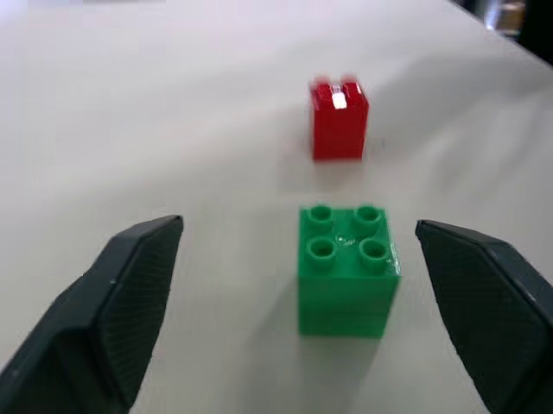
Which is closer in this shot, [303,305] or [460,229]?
[460,229]

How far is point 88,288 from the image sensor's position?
0.203 ft

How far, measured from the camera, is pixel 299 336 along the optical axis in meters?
0.130

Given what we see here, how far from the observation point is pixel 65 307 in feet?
0.193

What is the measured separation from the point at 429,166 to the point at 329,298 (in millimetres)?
133

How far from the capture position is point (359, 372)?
11.8 centimetres

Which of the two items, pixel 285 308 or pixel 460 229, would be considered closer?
pixel 460 229

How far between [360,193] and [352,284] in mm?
93

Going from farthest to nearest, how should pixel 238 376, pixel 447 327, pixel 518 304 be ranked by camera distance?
pixel 238 376 > pixel 447 327 > pixel 518 304

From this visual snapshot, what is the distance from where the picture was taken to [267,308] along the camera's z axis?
0.139 metres

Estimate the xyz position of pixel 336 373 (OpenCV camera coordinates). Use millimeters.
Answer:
(21, 58, 119)

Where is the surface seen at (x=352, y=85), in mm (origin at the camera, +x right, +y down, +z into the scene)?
(46, -74, 205)

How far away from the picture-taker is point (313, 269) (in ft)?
0.367

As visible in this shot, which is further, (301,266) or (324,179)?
(324,179)

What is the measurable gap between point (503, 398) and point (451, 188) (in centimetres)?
14.8

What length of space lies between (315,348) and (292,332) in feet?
0.035

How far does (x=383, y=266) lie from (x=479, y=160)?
5.82 inches

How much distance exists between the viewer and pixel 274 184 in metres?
0.205

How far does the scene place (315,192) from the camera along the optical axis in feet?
0.646

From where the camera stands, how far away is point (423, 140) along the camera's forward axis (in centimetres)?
23.2

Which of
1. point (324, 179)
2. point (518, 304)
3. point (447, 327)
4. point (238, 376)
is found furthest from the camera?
point (324, 179)

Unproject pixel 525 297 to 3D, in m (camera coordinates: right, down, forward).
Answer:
(0.045, 0.016, 0.060)

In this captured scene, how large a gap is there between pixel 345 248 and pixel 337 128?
104 millimetres
